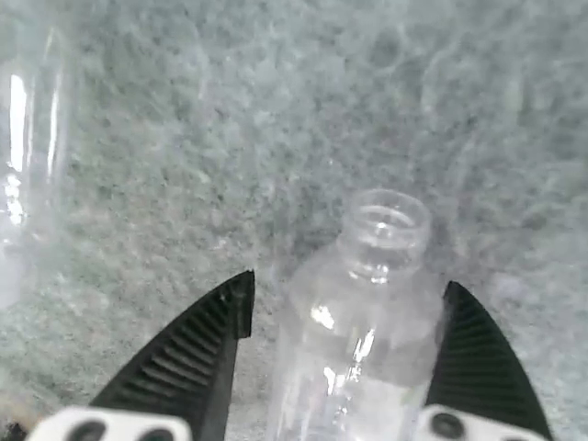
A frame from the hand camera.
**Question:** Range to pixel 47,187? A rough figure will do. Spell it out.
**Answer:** thirteen centimetres

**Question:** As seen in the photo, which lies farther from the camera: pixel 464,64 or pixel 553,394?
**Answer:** pixel 553,394

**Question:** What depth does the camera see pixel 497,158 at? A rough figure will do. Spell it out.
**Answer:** eleven centimetres

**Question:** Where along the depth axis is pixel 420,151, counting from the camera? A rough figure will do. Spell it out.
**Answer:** eleven centimetres

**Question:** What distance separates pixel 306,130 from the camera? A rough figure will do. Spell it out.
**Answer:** eleven centimetres

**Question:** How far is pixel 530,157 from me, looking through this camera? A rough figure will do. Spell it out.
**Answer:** ten centimetres

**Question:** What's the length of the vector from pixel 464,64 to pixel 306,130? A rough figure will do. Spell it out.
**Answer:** four centimetres

